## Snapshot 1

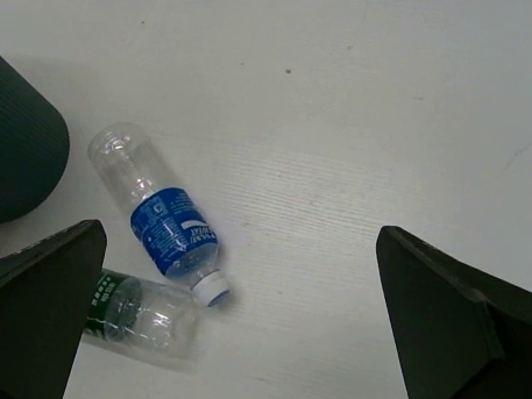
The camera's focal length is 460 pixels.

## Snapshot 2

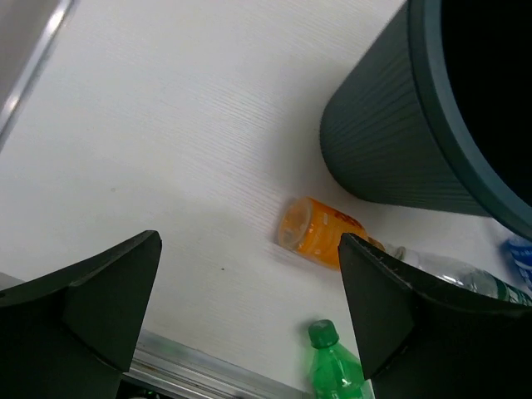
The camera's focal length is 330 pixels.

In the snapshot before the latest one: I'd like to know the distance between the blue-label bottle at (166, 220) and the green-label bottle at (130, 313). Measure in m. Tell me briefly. Best guess: 0.089 m.
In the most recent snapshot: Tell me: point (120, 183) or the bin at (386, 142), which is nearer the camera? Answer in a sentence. The bin at (386, 142) is closest.
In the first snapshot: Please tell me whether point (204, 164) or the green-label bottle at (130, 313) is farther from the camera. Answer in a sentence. It's point (204, 164).
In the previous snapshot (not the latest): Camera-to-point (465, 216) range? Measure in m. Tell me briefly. 0.437 m from the camera.
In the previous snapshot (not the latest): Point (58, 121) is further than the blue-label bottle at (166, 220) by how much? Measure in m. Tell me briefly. Estimated 0.105 m.
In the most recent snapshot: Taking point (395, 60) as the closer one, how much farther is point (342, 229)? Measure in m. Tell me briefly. Around 0.138 m, I think.
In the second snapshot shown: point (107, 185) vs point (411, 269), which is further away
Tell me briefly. Farther: point (107, 185)
